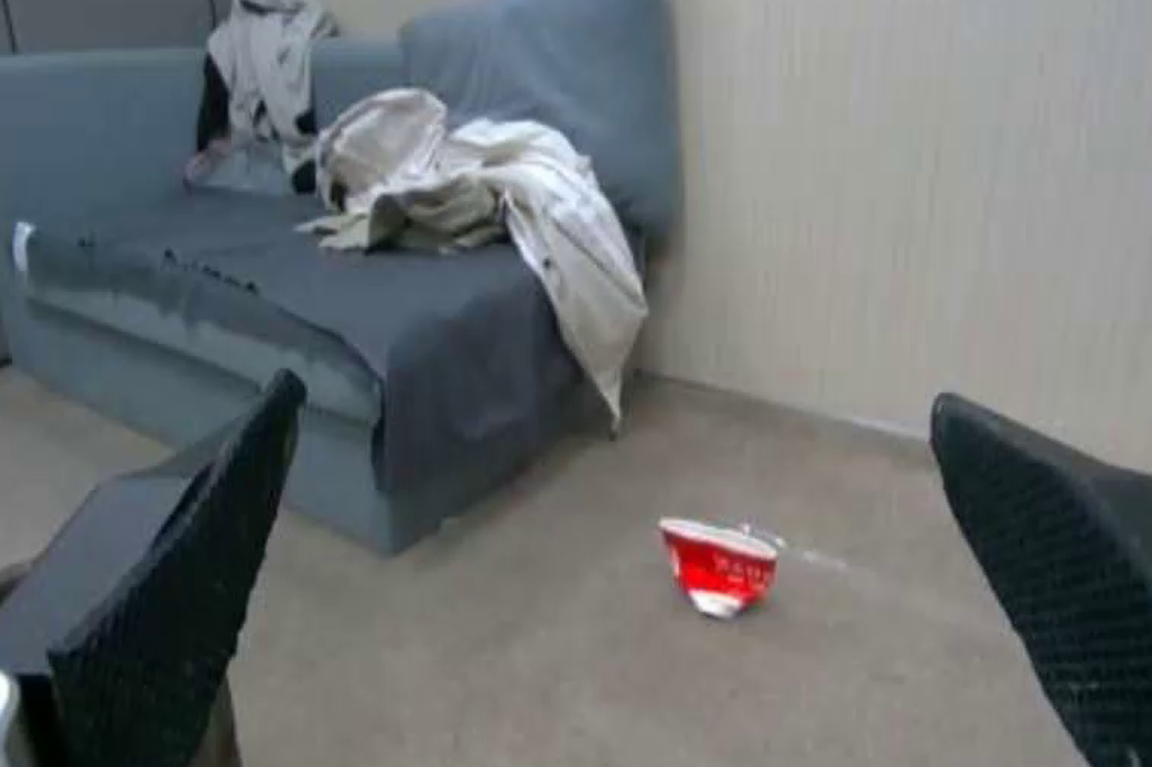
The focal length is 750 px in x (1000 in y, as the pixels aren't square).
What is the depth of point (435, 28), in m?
1.607
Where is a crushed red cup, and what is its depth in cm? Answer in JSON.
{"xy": [725, 568], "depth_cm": 98.5}
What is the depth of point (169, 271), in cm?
126.5
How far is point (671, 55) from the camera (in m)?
1.475
